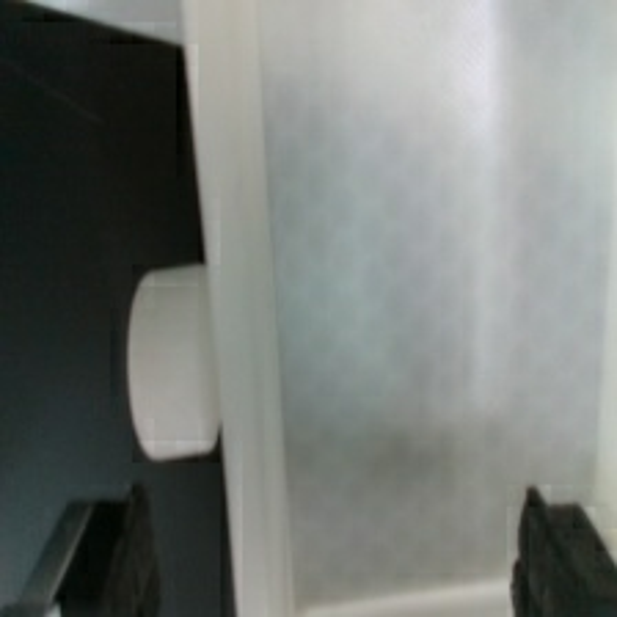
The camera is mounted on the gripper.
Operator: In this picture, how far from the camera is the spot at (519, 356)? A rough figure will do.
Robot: It's about 101 millimeters away.
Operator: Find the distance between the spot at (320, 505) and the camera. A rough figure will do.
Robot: Approximately 107 millimeters.
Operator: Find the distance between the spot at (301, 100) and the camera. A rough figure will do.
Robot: 92 millimeters from the camera.
